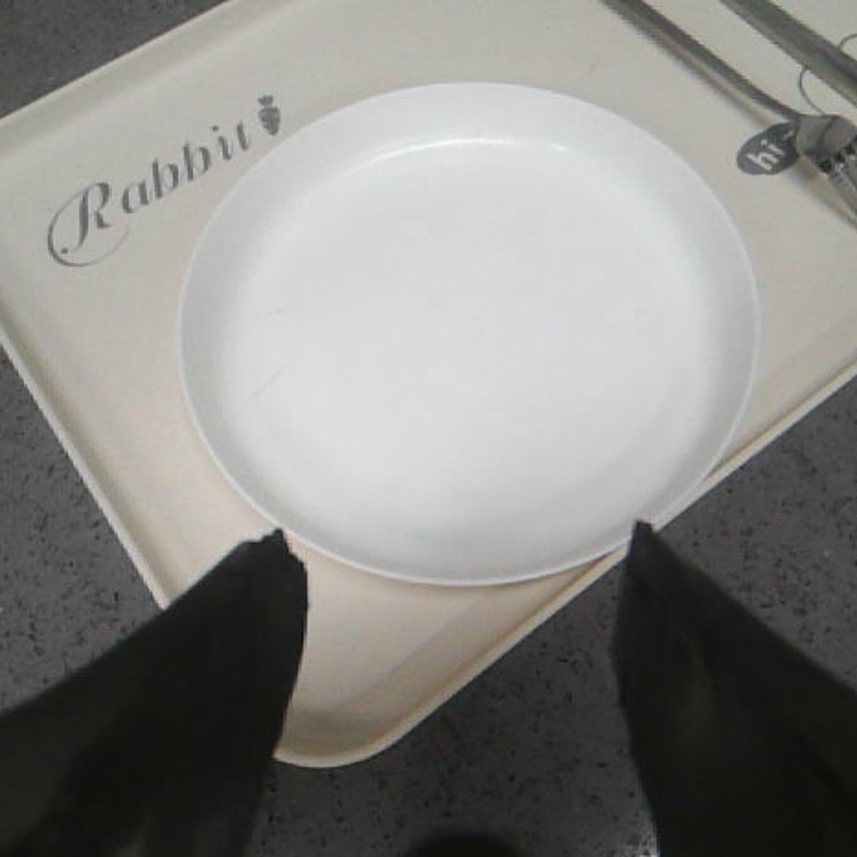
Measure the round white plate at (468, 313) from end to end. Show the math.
Physical size ~ 18.2 cm
Edges: (181, 334), (756, 334)
Size in the image = 756 - 181 = 575 px
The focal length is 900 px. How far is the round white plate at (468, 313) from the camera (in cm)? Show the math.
Distance from the camera = focal length * physical size / size in the image = 900 * 18.2 / 575 = 28.5 cm
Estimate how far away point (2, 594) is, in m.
0.271
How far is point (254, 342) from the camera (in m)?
0.303
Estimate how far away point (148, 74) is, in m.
0.357
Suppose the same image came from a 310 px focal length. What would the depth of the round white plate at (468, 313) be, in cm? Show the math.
Distance from the camera = focal length * physical size / size in the image = 310 * 18.2 / 575 = 9.8 cm
